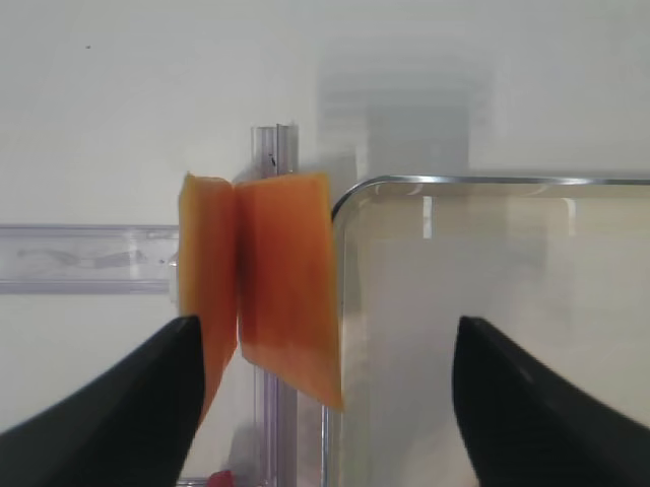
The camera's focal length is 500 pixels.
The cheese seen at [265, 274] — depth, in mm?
200 mm.

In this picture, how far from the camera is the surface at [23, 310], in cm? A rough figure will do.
26 cm.

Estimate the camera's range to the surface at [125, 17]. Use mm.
244 mm.

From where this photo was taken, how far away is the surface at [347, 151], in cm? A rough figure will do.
25 cm.

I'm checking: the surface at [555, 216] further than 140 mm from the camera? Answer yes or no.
Yes.

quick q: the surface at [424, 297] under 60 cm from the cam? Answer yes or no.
Yes.

